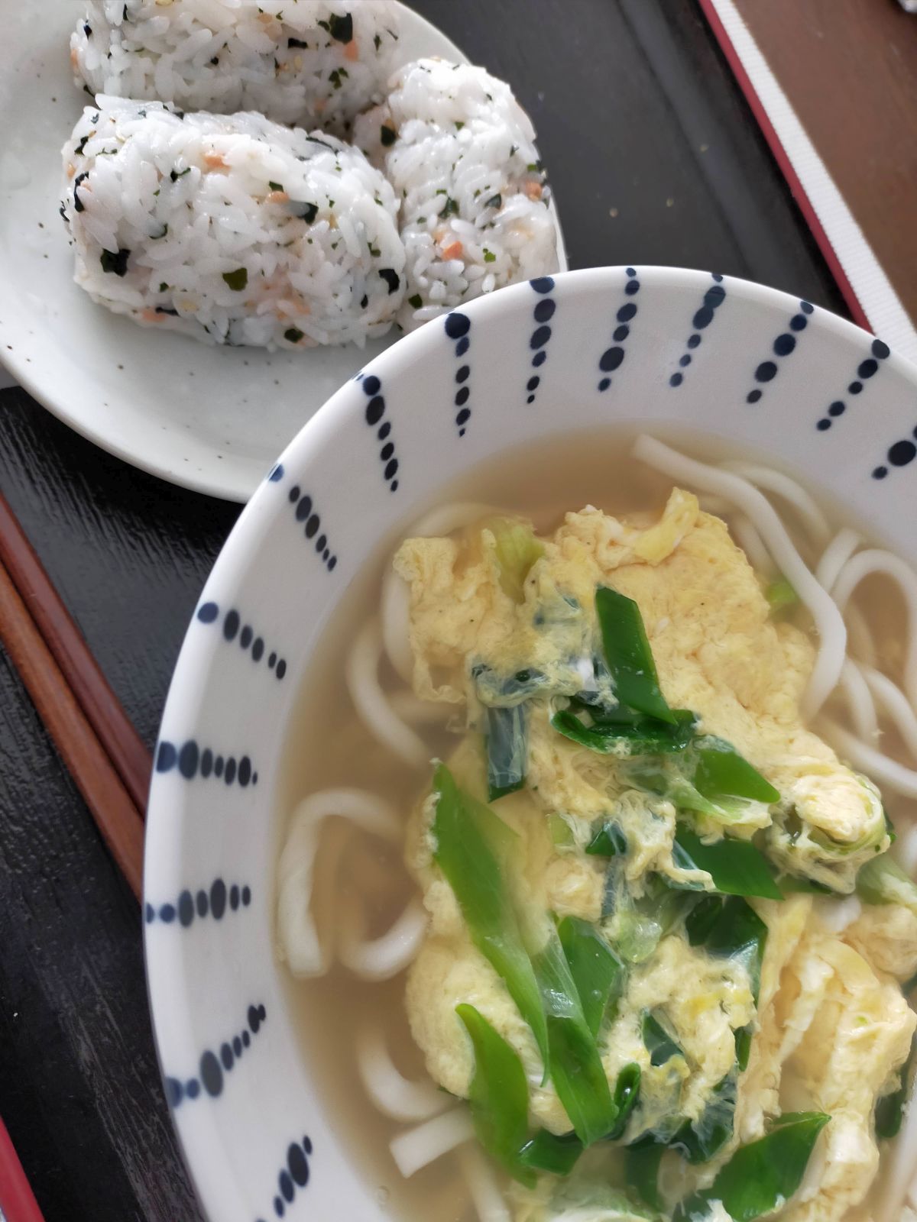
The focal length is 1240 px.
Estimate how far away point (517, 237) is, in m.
0.278
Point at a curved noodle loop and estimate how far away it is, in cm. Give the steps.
Location: (776, 549)
Endpoints: (643, 434), (841, 666)
Size in the image = √((841 − 643)² + (666 − 434)²) = 305 px
Actual size ≈ 6.3 cm
Distance from the camera = focal length × actual size ÷ size in the image = 1240 × 6.3 ÷ 305 = 25.6 cm
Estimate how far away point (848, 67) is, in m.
0.337
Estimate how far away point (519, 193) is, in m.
0.280
